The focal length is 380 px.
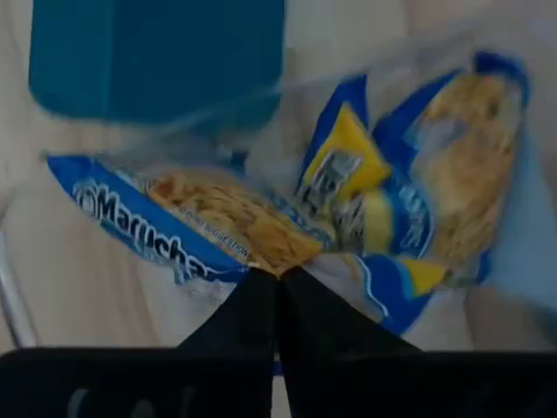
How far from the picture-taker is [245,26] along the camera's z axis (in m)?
0.243

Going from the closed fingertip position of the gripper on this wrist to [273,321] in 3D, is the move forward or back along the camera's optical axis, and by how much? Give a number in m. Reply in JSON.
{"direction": "back", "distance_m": 0.040}

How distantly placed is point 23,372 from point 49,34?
21.3 centimetres

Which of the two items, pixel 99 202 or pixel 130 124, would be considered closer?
pixel 99 202

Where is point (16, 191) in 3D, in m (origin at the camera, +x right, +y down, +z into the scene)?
(-0.182, -0.013, 0.245)

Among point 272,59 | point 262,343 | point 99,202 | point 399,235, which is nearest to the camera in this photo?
point 262,343

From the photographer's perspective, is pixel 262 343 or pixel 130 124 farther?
pixel 130 124

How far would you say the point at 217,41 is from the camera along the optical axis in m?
0.244

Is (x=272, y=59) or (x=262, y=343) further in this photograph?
(x=272, y=59)

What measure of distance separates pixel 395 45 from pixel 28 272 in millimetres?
290

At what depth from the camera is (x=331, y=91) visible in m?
0.246

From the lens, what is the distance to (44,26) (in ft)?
0.608

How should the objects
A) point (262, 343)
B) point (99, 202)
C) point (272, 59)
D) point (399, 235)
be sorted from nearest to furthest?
1. point (262, 343)
2. point (99, 202)
3. point (399, 235)
4. point (272, 59)

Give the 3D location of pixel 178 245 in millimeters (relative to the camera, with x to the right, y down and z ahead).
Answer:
(-29, 11, 108)

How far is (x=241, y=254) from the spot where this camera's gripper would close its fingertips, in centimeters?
1.4

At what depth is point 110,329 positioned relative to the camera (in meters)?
0.250

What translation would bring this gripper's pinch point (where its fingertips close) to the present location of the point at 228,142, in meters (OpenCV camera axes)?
(-0.034, -0.064, 0.136)

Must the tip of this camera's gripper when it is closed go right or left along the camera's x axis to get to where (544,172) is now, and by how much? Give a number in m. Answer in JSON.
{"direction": "right", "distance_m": 0.168}

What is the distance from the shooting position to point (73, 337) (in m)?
0.250

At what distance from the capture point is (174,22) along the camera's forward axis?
0.800ft

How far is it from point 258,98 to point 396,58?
9.1 centimetres

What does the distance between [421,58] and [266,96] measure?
10.1 centimetres

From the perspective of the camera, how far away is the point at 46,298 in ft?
0.814

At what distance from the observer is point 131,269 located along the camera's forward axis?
0.817 feet

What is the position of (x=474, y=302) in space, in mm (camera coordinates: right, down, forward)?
(126, 60, 253)

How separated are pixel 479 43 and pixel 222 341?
0.863 feet

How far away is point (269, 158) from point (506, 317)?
0.603 feet
